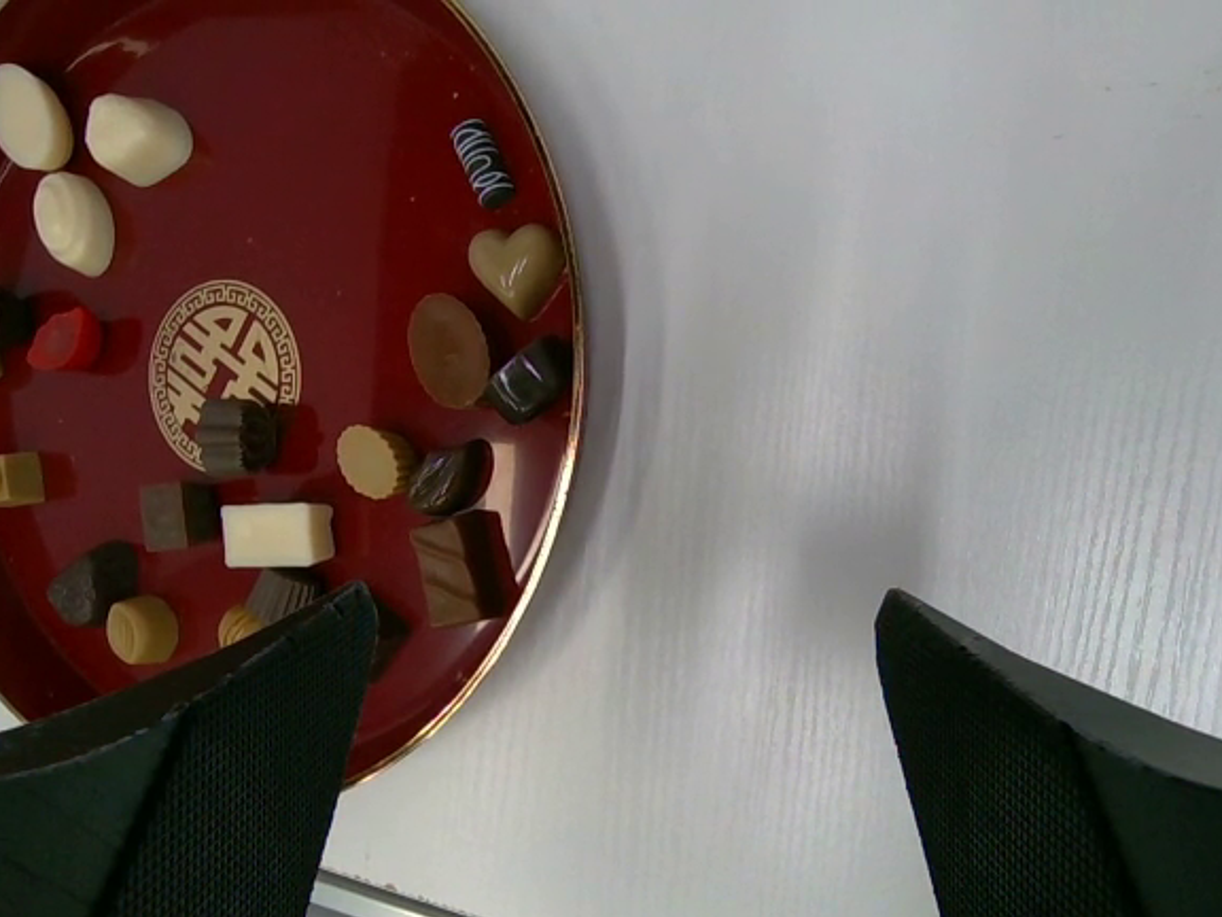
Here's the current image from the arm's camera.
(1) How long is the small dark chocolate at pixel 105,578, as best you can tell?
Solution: around 0.036 m
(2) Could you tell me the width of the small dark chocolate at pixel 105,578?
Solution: around 0.020 m
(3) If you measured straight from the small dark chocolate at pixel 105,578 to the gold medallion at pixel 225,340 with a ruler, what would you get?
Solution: around 0.102 m
